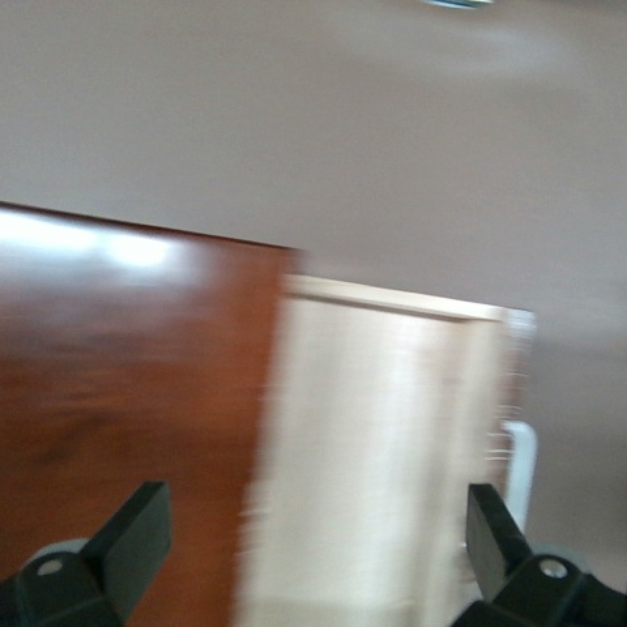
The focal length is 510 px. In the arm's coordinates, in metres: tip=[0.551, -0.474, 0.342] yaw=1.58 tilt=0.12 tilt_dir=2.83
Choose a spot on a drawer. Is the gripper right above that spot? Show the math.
Drawer: pixel (372, 444)
Where the gripper would land: (326, 408)
Error right in the image ≈ 0.035 m
Error up in the image ≈ -0.029 m
Image right, in the arm's axes = (cos(yaw), sin(yaw)) = (cos(1.58), sin(1.58)) = (-0.009, 1.000)
Image up, in the arm's axes = (-sin(yaw), cos(yaw)) = (-1.000, -0.009)
Move = error right × image right + error up × image up = 0.035 × (-0.009, 1.000) + (-0.029) × (-1.000, -0.009) = (0.029, 0.035) m
New position = tip + move = (0.551, -0.474) + (0.029, 0.035) = (0.580, -0.439) m
Distance to move = √(0.029² + 0.035²) = 0.045 m
Lined up (within 0.02 m)? 0.045 ≥ 0.02, so no
